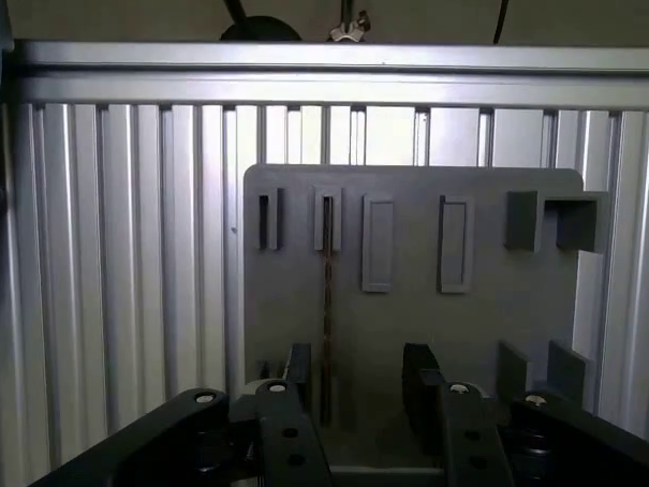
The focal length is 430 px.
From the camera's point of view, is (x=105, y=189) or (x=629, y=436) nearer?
(x=629, y=436)

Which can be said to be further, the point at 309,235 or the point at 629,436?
the point at 309,235

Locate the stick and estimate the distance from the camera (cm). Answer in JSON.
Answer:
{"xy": [326, 305], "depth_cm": 26.0}

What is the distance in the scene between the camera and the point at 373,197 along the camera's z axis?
24.9 cm

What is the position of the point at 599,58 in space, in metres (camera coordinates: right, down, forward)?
(0.167, -0.112, 0.254)

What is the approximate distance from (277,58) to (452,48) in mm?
106

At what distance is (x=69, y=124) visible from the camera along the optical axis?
26.3cm

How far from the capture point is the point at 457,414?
0.312 feet

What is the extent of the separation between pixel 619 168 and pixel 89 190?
0.332 m

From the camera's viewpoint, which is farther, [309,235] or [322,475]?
[309,235]

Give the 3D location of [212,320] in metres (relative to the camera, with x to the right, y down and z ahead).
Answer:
(-0.072, 0.049, 0.273)

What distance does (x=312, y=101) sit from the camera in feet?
0.850

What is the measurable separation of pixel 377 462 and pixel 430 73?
0.249 m

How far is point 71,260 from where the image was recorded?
0.886ft

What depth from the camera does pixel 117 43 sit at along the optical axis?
25.7 centimetres

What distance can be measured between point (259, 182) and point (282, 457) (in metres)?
0.193

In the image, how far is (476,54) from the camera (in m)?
0.255

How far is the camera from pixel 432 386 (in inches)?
4.63
